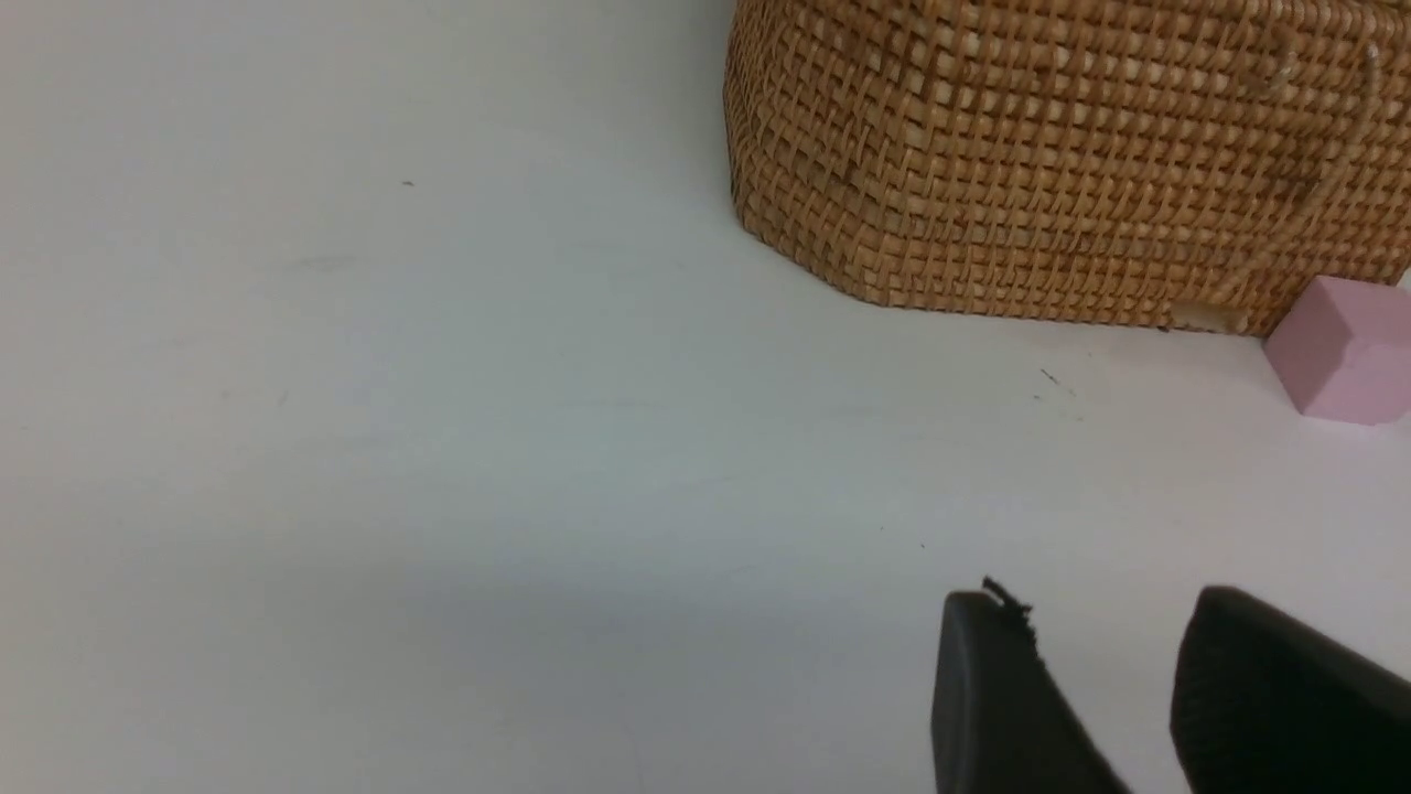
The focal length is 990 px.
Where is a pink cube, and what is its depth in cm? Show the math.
Location: (1339, 343)
Endpoints: (1337, 278), (1337, 419)
Apparent span = 419 − 278 = 141 px
Real span ≈ 4.7 cm
Depth = focal length × real span / apparent span = 990 × 4.7 / 141 = 33.0 cm
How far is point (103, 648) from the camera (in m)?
0.21
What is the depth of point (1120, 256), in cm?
32.7
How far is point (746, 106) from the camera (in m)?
0.35
